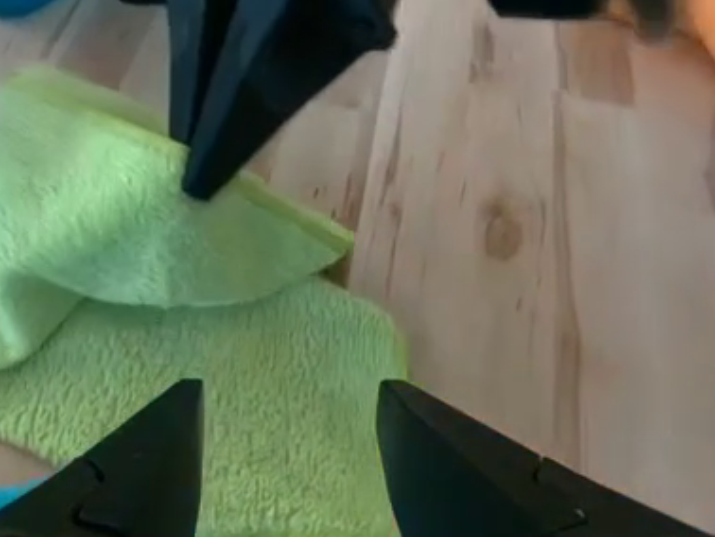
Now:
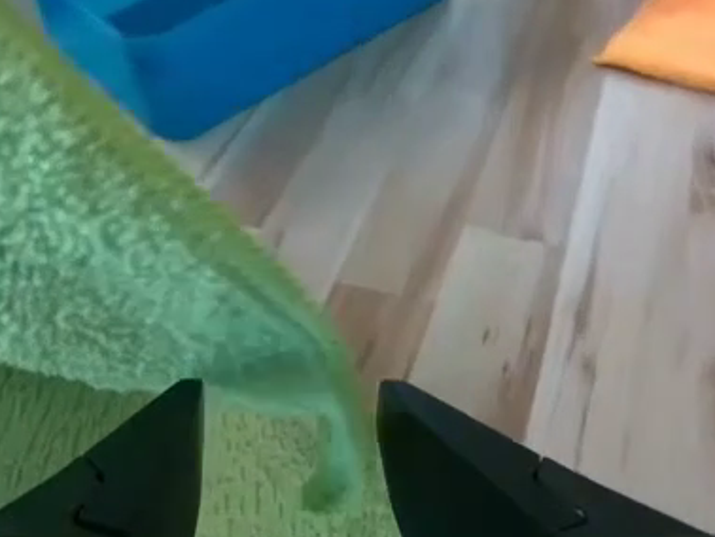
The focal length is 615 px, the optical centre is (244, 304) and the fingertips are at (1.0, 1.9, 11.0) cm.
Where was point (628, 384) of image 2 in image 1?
[425, 222]
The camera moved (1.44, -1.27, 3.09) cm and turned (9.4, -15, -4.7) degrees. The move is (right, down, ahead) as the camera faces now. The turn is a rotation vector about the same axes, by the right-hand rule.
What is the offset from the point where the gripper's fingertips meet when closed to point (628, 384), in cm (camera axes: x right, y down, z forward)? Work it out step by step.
Match in image 1: (425, 222)
Lens distortion: small
Without the rotation = (425, 222) rotated by (-9.4, 15, 4.7) degrees = (620, 344)
Disparity in y = 344 - 384 = -40 px
Pixels from centre = 344 - 304 = 40 px
Depth = (focal length * move down - pixels from centre * move ahead) / disparity = (615 * (-1.27) - 40 * 3.09) / (-40) = (-781.05 - 123.6) / (-40) = -904.65 / (-40) = 22.6 cm
Right of the camera ~ 14.3 cm
Down from the camera ~ 3.0 cm
From the fingertips = (right, down, depth) - fingertips = (14.3, 3.0, 22.6) - (1.0, 1.9, 11.0) = (13.3, 1.1, 11.6) cm
Is that point where the fingertips would close? no
